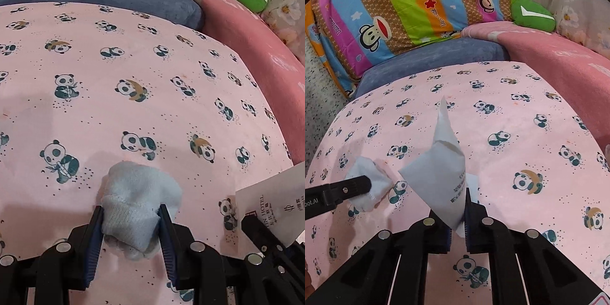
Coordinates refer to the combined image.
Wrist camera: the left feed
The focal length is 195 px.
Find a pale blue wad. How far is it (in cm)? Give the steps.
Pixel: (136, 204)
Opposite edges: (117, 242), (154, 167)
Size in the image = √((154 - 117)² + (242 - 167)²) = 84 px
Real size ≈ 5.1 cm
Depth = focal length · real size / size in the image = 195 · 5.1 / 84 = 11.8 cm
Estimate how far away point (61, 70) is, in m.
0.191
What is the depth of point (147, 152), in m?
0.182
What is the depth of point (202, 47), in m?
0.316
